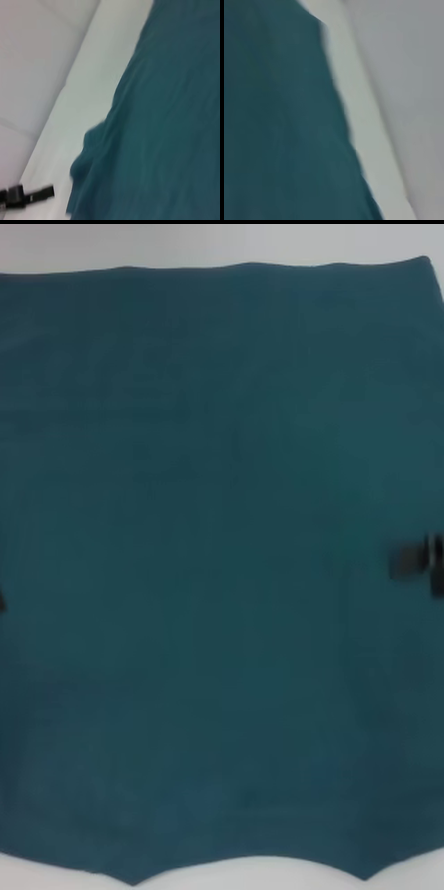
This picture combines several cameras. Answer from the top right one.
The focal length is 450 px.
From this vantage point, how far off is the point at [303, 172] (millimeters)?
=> Looking through the camera, the point at [303, 172] is about 486 mm away.
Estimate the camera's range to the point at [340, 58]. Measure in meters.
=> Seen from the camera, the point at [340, 58] lies at a depth of 0.927 m.
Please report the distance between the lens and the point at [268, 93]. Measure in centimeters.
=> In camera coordinates, the point at [268, 93] has a depth of 49.4 cm.
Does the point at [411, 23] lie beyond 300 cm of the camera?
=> Nope
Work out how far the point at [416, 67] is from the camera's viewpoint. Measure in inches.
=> The distance from the camera to the point at [416, 67] is 41.4 in.
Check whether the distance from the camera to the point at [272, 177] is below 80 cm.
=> Yep
